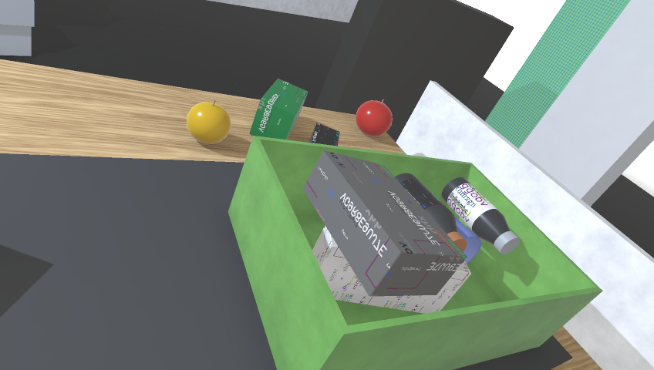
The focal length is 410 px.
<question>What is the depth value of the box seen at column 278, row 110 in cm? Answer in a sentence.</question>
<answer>The box seen at column 278, row 110 sits 68.5 cm from the camera.</answer>
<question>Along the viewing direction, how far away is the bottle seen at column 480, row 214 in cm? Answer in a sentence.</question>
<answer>The z-distance from the camera to the bottle seen at column 480, row 214 is 55.1 cm.</answer>
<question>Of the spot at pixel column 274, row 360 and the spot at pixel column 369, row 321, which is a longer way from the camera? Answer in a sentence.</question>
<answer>Looking at the spot at pixel column 274, row 360 and the spot at pixel column 369, row 321, the one further back is the spot at pixel column 369, row 321.</answer>
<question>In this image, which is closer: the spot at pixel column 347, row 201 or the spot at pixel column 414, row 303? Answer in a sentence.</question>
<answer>Of the spot at pixel column 347, row 201 and the spot at pixel column 414, row 303, the lower depth value goes to the spot at pixel column 347, row 201.</answer>
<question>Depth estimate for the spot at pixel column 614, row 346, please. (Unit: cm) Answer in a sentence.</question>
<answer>In camera coordinates, the spot at pixel column 614, row 346 has a depth of 67.1 cm.</answer>
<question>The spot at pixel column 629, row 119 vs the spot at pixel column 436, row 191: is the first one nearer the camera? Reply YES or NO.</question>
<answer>NO</answer>
